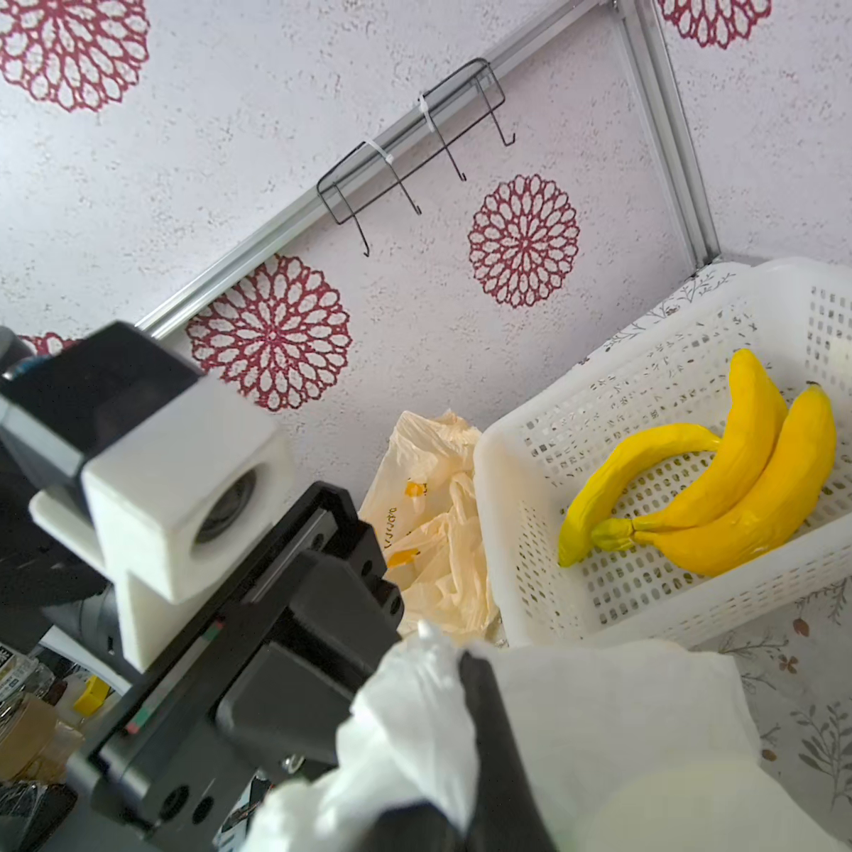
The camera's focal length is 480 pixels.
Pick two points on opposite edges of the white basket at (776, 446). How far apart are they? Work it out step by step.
True size ≈ 25.7 cm
Edges: (706, 296), (839, 579)
Size in the image = √((839 − 706)² + (579 − 296)²) = 313 px
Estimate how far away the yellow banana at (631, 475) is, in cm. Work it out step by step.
True size ≈ 16.6 cm
Edges: (559, 536), (693, 424)
Size in the image = √((693 − 559)² + (536 − 424)²) = 175 px
Distance = focal length × true size ÷ size in the image = 480 × 16.6 ÷ 175 = 45.5 cm
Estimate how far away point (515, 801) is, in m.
0.062
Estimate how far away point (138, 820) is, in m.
0.108
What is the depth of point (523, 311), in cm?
73.3
